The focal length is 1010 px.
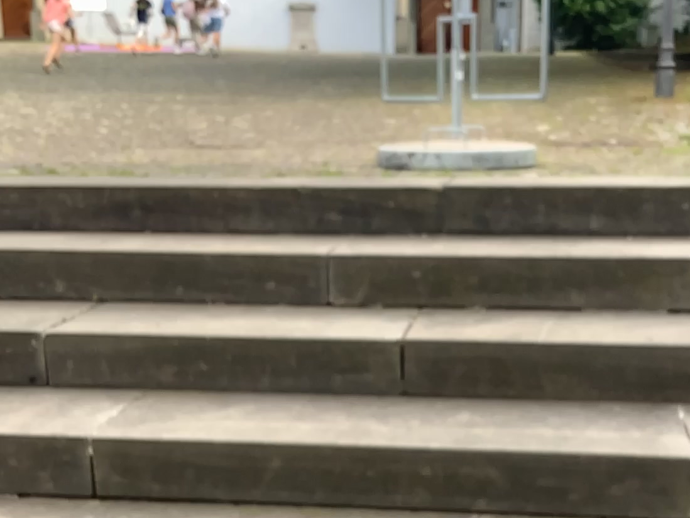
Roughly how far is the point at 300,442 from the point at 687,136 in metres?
2.61

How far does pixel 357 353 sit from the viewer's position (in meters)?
2.50

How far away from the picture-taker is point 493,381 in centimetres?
243

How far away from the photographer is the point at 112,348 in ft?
8.53

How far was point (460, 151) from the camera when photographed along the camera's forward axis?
3.33m

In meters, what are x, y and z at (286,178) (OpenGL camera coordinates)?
(-0.17, 0.24, -3.11)

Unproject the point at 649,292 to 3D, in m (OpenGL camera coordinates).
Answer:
(0.77, -0.08, -2.50)

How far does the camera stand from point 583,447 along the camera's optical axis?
81.3 inches

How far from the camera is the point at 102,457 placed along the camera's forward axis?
228cm

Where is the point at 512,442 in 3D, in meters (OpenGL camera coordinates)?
(0.36, -0.39, -2.12)

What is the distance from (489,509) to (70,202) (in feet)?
5.76

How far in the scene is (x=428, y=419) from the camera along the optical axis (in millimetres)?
2283

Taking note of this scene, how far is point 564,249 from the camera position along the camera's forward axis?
2.65 metres

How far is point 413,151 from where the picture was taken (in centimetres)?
336

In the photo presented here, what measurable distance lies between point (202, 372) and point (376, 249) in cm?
59
